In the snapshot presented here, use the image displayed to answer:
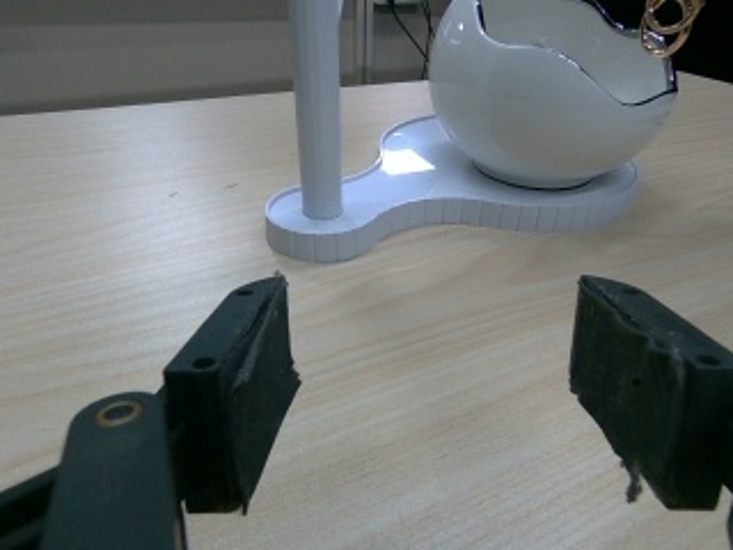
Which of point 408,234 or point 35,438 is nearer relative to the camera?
point 35,438

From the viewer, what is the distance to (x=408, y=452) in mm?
146

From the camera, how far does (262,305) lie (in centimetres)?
8.7

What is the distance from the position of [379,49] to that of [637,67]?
4.608 feet

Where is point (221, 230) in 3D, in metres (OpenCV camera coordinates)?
(-0.074, -0.023, 0.257)

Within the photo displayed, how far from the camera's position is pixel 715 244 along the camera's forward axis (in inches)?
9.98

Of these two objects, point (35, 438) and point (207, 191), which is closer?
point (35, 438)

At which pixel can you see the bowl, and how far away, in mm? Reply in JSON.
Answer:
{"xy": [539, 104], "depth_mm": 225}

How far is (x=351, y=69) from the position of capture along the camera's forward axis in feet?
5.12

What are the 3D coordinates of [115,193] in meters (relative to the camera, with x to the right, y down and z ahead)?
(-0.144, -0.047, 0.291)

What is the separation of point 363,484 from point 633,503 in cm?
7.4

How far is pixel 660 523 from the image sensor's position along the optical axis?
0.13m

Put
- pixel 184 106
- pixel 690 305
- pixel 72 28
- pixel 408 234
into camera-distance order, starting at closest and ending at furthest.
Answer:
pixel 690 305
pixel 408 234
pixel 184 106
pixel 72 28

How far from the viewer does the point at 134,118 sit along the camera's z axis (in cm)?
41.2

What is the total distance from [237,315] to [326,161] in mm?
157

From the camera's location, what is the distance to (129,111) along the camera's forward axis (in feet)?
1.40

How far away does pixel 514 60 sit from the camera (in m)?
0.22

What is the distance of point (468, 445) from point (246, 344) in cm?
9.6
